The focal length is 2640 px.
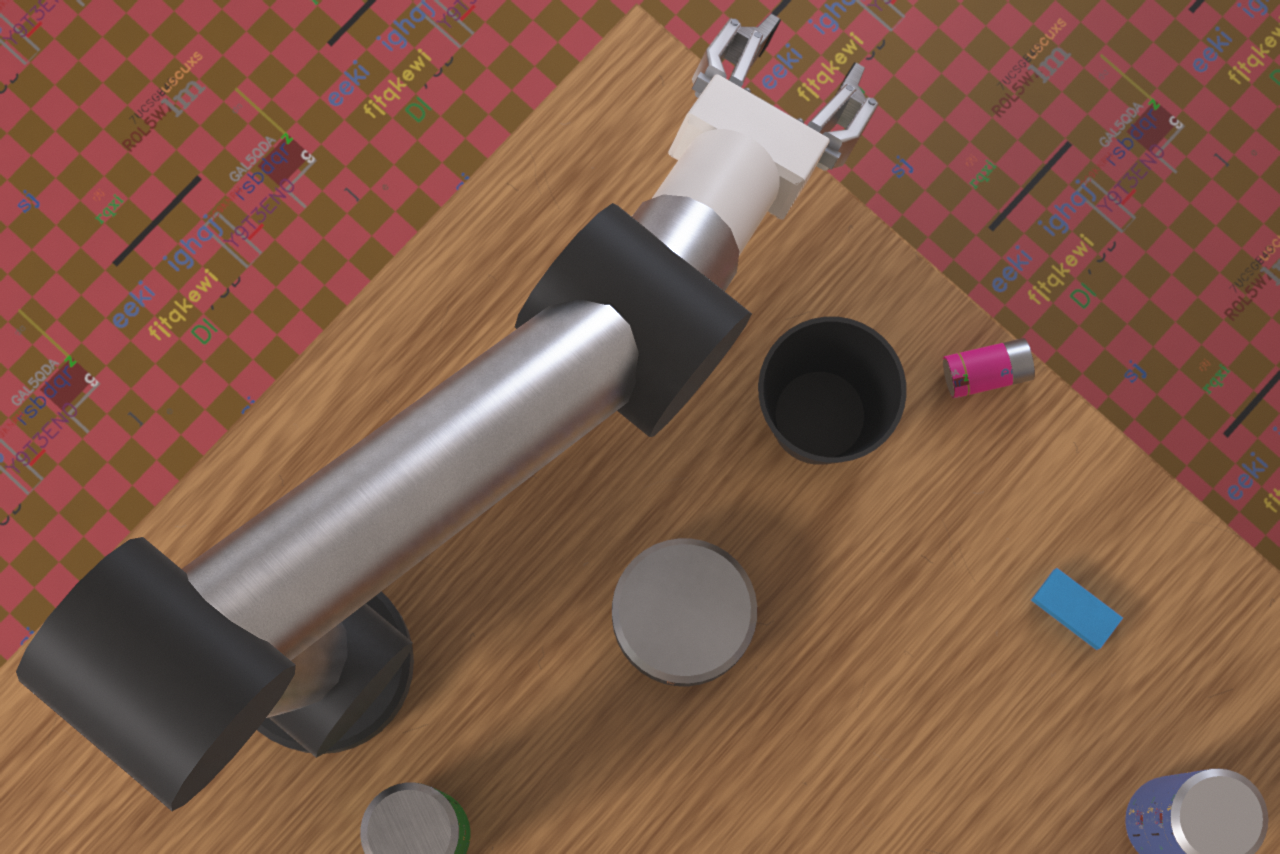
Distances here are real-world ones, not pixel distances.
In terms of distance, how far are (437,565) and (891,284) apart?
0.324 metres

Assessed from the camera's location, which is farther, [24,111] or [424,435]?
[24,111]

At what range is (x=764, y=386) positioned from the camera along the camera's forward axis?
4.943 feet

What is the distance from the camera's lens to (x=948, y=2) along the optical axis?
2268 mm

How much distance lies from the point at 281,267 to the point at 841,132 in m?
0.856

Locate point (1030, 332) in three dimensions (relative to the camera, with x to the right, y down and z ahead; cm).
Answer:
(32.9, -8.0, 222.2)

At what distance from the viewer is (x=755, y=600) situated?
1540mm

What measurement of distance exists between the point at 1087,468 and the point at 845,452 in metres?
0.148

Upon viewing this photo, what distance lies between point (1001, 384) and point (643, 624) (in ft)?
0.852

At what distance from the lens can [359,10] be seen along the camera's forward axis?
7.414 ft

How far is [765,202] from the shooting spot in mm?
1413

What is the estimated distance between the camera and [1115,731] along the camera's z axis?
1.562 meters

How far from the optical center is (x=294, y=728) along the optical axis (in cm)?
143.4

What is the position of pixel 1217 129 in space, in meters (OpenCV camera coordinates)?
(0.494, -0.254, 2.253)

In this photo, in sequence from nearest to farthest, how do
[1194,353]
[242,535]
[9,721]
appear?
1. [242,535]
2. [9,721]
3. [1194,353]

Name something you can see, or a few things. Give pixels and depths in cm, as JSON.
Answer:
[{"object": "can", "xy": [684, 612], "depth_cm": 153.5}, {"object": "block", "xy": [1076, 609], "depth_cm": 156.1}]

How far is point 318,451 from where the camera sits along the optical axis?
1.583 meters

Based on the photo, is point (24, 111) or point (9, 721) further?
point (24, 111)
